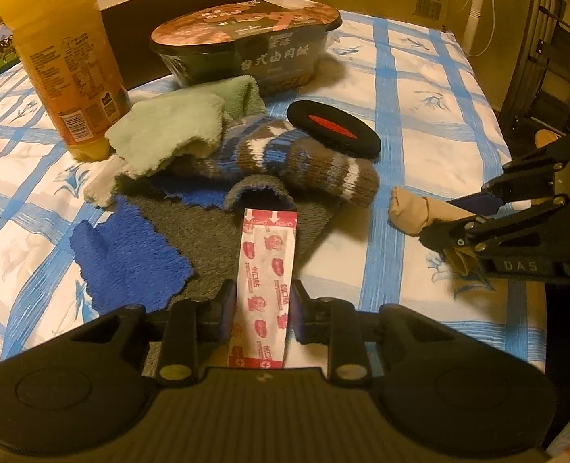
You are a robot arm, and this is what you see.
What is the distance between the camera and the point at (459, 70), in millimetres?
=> approx. 377 millimetres
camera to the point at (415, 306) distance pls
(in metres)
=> approx. 0.184 metres
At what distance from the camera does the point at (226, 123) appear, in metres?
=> approx. 0.210 metres
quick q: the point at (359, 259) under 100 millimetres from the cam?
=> nope
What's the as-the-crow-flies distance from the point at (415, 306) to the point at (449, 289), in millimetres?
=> approx. 31 millimetres
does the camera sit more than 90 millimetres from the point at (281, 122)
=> yep
